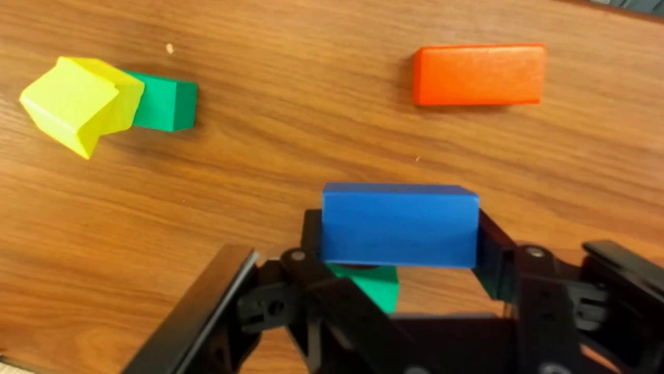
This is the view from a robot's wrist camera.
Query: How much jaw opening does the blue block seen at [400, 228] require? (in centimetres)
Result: The blue block seen at [400, 228]: about 3.4 centimetres.
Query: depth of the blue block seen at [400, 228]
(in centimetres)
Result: It's about 15.2 centimetres away.
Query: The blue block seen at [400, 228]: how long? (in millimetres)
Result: 60 millimetres.
